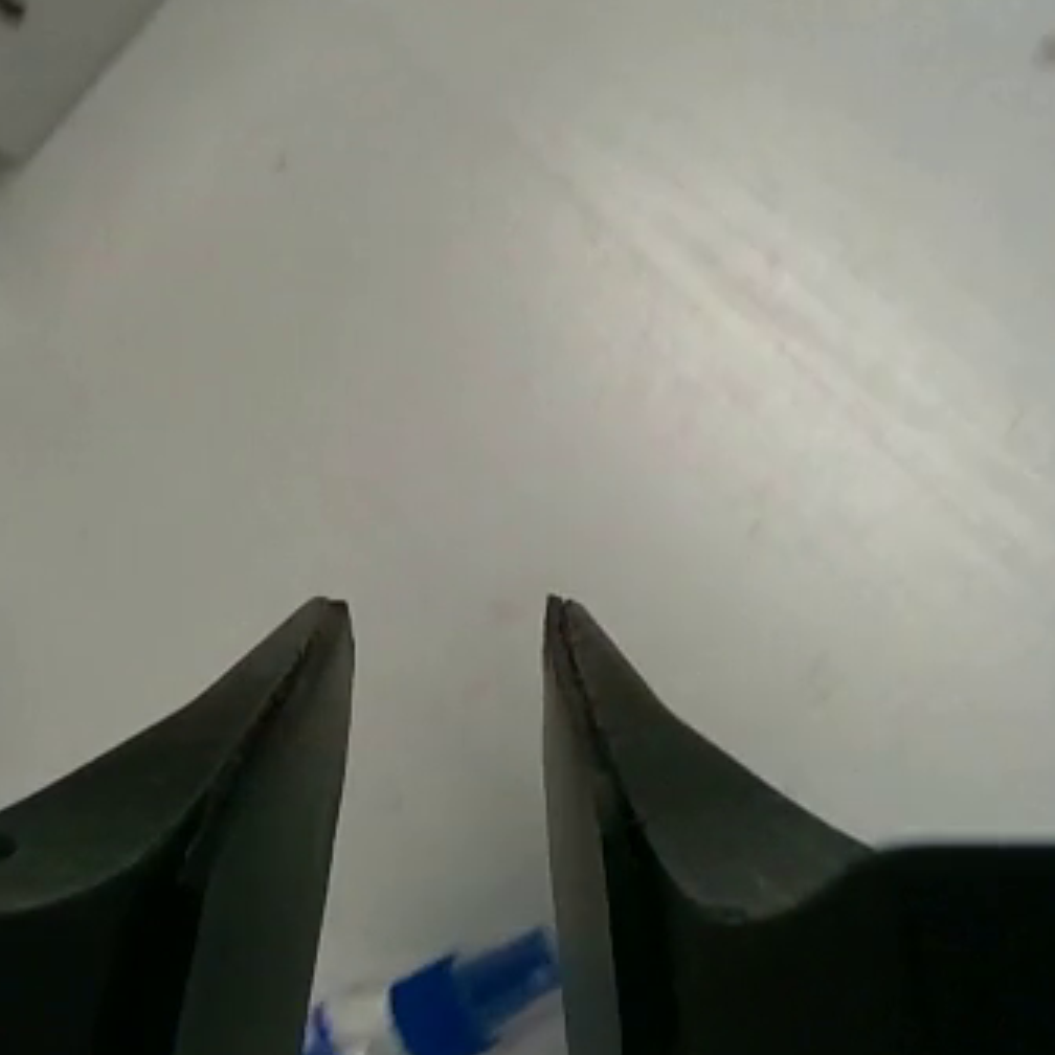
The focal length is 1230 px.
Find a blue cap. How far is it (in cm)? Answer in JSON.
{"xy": [456, 1006], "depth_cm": 26.6}
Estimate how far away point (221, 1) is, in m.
0.324
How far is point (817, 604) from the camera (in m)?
0.278
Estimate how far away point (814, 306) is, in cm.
28.4
